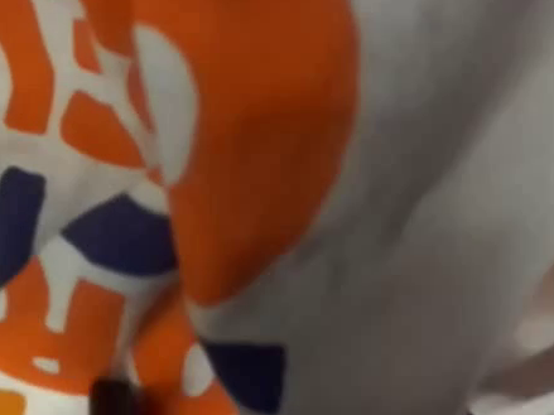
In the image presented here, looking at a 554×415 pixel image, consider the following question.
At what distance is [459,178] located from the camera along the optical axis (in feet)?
0.39

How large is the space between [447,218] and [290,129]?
0.074ft

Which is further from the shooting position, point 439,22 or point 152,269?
point 152,269

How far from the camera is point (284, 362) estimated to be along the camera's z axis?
12.3 centimetres

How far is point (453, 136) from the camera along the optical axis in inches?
4.62

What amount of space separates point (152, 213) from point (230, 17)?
0.162 feet

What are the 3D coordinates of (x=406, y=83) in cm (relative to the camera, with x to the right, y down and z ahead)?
(1.4, -1.4, 11.4)

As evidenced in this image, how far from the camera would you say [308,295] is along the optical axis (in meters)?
0.12

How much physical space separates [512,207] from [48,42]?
7.5 cm

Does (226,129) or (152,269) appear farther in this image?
(152,269)

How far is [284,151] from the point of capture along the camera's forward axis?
11.5 centimetres

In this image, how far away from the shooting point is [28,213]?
0.16 meters

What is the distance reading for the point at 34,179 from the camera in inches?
6.15

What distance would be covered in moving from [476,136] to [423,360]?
29mm

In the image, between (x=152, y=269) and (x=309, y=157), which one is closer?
(x=309, y=157)

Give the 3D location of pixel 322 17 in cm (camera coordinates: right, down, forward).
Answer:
(0.5, -2.1, 11.1)

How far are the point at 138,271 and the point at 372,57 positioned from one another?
0.198 ft

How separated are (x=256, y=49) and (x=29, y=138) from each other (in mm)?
59

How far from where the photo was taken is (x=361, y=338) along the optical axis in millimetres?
122

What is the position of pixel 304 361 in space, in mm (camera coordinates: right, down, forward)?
(3, 20, 123)

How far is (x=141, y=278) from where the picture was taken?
0.15 meters
